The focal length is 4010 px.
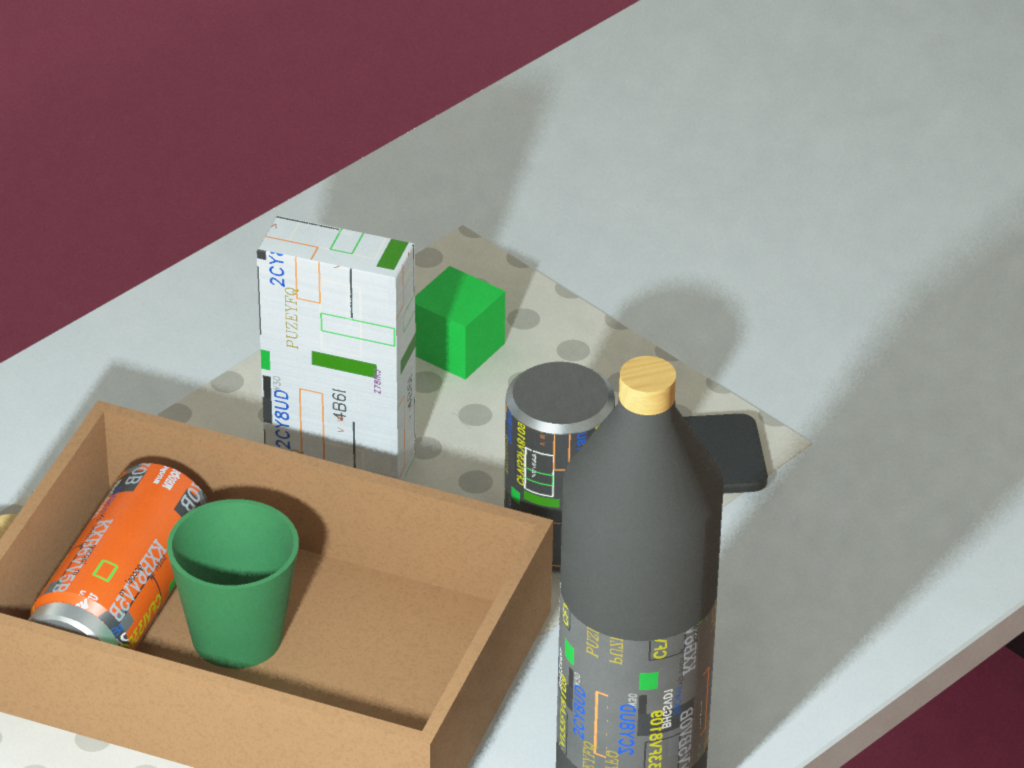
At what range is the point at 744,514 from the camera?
2.52 m

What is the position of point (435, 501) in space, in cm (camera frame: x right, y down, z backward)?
(-4.6, 7.1, -241.6)

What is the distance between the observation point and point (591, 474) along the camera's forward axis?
2169 mm

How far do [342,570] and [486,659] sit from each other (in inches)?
6.75

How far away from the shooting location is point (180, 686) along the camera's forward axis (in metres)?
2.31

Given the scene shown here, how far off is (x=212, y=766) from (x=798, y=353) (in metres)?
0.53

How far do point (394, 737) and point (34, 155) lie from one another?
6.488 ft

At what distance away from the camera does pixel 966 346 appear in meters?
2.65

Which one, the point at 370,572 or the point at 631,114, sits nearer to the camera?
the point at 370,572

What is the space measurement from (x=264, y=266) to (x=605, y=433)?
1.173 feet

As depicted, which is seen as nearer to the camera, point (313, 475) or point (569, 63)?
point (313, 475)

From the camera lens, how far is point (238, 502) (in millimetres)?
2403

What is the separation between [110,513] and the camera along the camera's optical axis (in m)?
2.42

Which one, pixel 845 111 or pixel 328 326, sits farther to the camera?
pixel 845 111

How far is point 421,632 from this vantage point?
2430mm

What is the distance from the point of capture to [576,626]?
222.8 cm

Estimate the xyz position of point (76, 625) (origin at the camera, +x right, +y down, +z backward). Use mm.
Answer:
(-255, 141, -2347)

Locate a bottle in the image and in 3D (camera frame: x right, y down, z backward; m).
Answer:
(638, 584), at (0.069, 0.109, -2.184)

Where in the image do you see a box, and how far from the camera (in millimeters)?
(338, 345), 2466 millimeters
